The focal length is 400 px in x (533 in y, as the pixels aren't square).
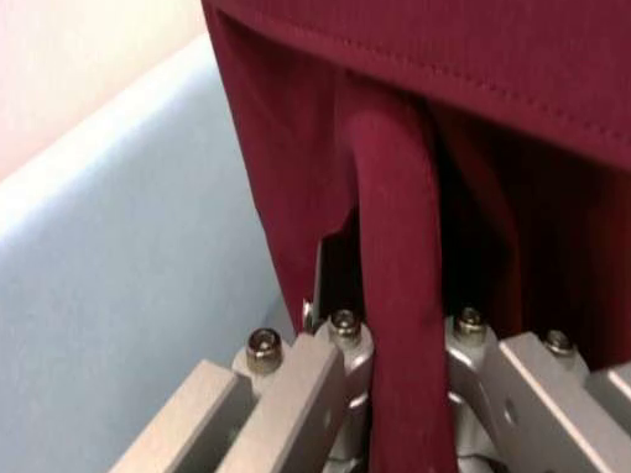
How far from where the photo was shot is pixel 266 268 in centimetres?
79.7

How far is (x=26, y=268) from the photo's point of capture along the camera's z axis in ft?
1.51

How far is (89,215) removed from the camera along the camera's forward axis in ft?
1.70

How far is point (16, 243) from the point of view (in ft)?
1.49

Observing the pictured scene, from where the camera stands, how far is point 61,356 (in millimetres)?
491

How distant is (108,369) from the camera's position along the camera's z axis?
54.0cm

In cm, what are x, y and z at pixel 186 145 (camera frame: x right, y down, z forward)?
(-20.1, -10.7, 63.6)

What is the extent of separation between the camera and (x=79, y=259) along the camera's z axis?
1.666ft

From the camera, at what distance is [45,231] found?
476mm

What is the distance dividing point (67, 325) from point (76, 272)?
4.8 centimetres

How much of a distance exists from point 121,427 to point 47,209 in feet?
0.78

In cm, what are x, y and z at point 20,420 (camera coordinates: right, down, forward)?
(-32.4, 15.2, 45.7)

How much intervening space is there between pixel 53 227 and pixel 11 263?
0.05m

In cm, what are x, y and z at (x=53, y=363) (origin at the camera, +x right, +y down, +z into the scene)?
(-30.6, 11.2, 48.5)

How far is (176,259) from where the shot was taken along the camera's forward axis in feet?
2.05
